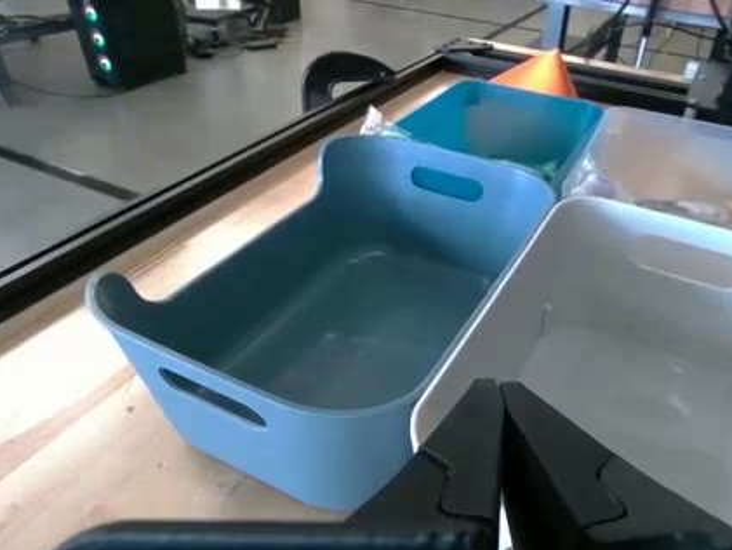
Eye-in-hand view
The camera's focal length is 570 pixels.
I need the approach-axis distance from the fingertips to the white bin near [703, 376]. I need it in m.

0.179 metres

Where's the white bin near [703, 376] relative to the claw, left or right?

right

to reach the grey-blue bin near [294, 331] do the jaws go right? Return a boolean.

false

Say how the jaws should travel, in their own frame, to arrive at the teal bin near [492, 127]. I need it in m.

0.031 metres right, 0.043 metres up and 0.428 metres forward

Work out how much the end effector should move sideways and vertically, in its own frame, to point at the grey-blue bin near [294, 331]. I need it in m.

0.095 metres left and 0.059 metres down

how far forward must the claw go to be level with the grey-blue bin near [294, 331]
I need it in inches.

7.7 inches

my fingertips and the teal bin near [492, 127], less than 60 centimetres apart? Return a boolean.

true

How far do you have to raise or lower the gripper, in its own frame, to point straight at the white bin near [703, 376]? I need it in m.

0.078 metres down

